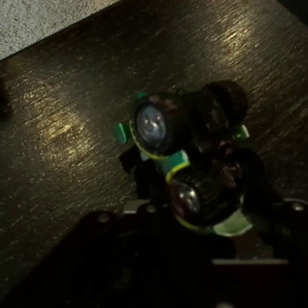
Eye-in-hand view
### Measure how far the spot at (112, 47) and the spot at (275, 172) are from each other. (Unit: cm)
Approximately 14.0 cm

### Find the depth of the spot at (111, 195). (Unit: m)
Approximately 0.182 m

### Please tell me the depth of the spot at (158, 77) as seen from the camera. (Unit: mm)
Approximately 218 mm

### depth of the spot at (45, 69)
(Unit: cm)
Approximately 20.6 cm

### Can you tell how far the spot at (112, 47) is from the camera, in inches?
Approximately 8.7 in

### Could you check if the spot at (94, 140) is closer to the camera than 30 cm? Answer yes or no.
Yes

